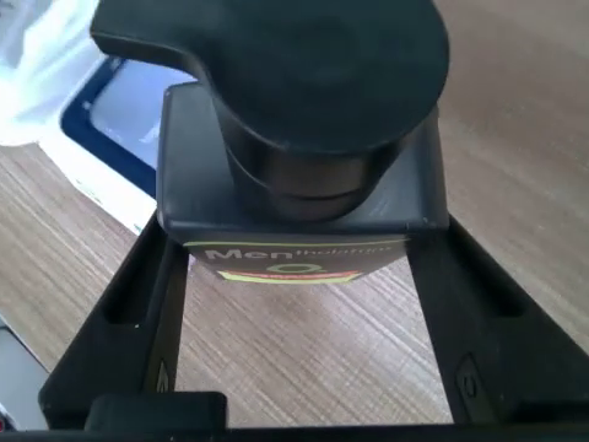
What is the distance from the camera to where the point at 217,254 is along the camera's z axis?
0.330ft

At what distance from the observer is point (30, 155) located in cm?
24.6

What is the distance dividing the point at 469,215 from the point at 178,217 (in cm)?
20.2

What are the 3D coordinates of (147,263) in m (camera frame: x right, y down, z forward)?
(-0.036, 0.010, 0.094)

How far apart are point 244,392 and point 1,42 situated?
0.231m

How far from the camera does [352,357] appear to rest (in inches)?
8.37

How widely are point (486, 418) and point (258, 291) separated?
0.506 ft

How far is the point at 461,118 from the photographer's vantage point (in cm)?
26.5

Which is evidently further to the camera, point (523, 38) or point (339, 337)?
point (523, 38)

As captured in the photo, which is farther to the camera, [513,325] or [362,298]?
[362,298]

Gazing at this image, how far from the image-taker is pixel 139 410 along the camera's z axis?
0.059m

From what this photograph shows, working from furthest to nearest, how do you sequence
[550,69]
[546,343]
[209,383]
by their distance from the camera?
[550,69]
[209,383]
[546,343]

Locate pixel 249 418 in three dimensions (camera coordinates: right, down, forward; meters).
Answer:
(-0.023, 0.100, 0.202)

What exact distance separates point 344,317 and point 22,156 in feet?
0.748

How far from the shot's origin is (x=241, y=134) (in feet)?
0.187

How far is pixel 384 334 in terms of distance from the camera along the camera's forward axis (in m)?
0.217

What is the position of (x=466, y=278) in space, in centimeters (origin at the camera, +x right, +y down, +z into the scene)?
(3.9, 1.3, 9.4)

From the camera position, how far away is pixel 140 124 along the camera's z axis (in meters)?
0.188

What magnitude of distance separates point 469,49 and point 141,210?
0.800 ft

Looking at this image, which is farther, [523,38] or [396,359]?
[523,38]

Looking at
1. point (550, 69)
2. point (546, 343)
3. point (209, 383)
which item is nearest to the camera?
point (546, 343)

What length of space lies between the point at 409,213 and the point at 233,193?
0.038 m

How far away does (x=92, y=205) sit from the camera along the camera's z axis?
0.236 metres
